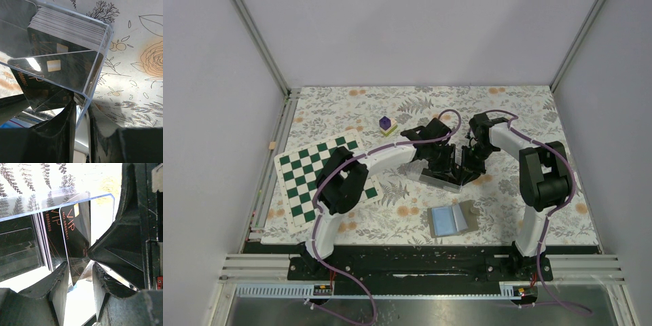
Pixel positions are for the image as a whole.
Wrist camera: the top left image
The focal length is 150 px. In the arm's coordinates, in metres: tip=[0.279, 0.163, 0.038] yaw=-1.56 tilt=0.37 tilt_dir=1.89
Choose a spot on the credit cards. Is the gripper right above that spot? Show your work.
Credit cards: at (69, 32)
Where the gripper would land: (81, 101)
Gap right in the picture ≈ -0.016 m
Gap up in the picture ≈ 0.065 m
Picture right, in the arm's axes = (cos(yaw), sin(yaw)) = (cos(-1.56), sin(-1.56)) = (0.011, -1.000)
Picture up, in the arm's axes = (-sin(yaw), cos(yaw)) = (1.000, 0.011)
Move = gap right · picture right + gap up · picture up = -0.016 · (0.011, -1.000) + 0.065 · (1.000, 0.011) = (0.065, 0.017) m
New position = tip + move = (0.279, 0.163) + (0.065, 0.017) = (0.344, 0.180) m
Length of the move = √(0.065² + 0.017²) = 0.067 m
Lined up (within 0.02 m)? 0.067 ≥ 0.02, so no
